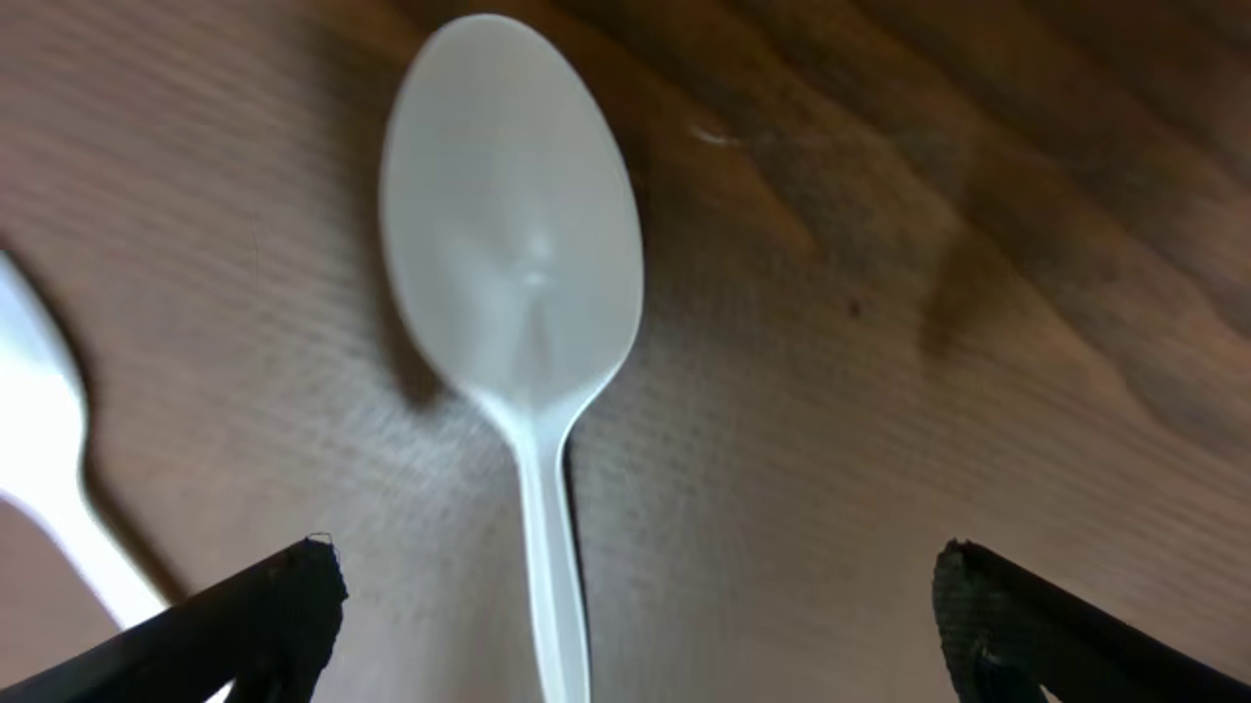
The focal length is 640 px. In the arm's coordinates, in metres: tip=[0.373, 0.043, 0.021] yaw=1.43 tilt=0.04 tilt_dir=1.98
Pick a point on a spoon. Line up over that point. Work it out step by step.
Spoon: pixel (511, 217)
Spot straight below the gripper: (619, 458)
Gap right in the image ~ -0.017 m
Gap up in the image ~ 0.047 m
Image right, in the arm's axes = (cos(yaw), sin(yaw)) = (cos(1.43), sin(1.43)) = (0.140, 0.990)
Image up, in the arm's axes = (-sin(yaw), cos(yaw)) = (-0.990, 0.140)
Move = gap right * image right + gap up * image up = -0.017 * (0.140, 0.990) + 0.047 * (-0.990, 0.140) = (-0.049, -0.010) m
Target = tip + move = (0.373, 0.043) + (-0.049, -0.010) = (0.324, 0.033) m
Length of the move = sqrt((-0.049)**2 + (-0.010)**2) = 0.050 m
Lined up before the move (within 0.02 m)? 0.050 >= 0.02, so no
